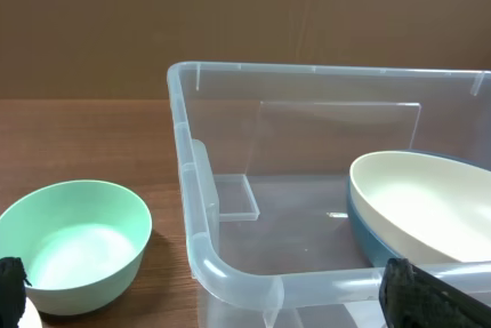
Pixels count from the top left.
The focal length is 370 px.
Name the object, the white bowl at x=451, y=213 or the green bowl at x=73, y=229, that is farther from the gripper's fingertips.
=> The white bowl.
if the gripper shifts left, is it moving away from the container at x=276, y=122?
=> Yes.
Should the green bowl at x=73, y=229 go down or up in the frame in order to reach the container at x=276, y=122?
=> Up.
